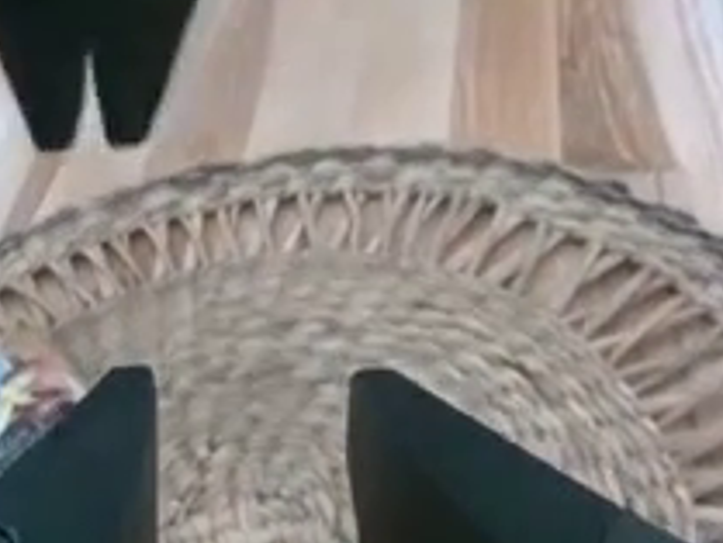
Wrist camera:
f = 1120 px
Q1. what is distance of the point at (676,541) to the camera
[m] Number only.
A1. 0.076

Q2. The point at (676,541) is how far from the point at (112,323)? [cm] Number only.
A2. 36.0

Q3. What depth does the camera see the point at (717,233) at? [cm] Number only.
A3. 40.7

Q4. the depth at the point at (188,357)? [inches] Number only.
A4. 15.7

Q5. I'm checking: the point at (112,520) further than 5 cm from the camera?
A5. Yes

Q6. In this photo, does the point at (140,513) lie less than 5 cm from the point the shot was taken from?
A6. No

